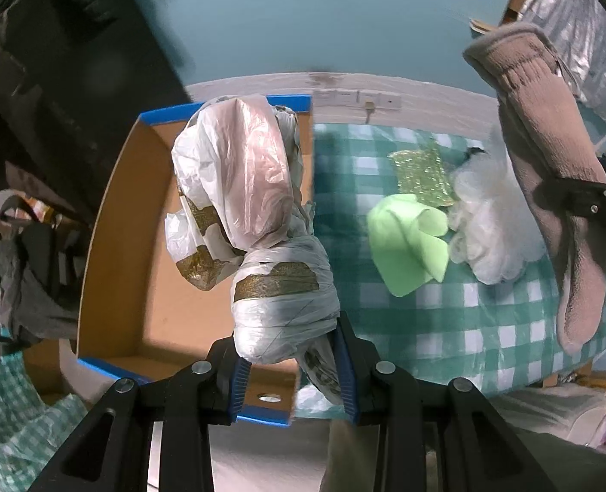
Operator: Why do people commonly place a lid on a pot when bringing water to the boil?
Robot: A lid traps heat, so the water boils sooner.
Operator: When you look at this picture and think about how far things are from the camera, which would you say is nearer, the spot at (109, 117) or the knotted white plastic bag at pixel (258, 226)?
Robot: The knotted white plastic bag at pixel (258, 226).
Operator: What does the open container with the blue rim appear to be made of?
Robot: Cardboard
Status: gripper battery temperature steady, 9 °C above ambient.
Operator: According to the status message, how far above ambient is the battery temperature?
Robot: 9 °C
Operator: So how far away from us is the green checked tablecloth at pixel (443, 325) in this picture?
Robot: 274 mm.
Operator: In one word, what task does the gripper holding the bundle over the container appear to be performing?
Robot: Packing
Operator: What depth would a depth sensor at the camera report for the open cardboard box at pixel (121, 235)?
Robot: 255 mm.
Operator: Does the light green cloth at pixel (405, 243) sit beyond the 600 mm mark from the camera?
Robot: No.
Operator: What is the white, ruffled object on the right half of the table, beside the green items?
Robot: A mesh bath puff
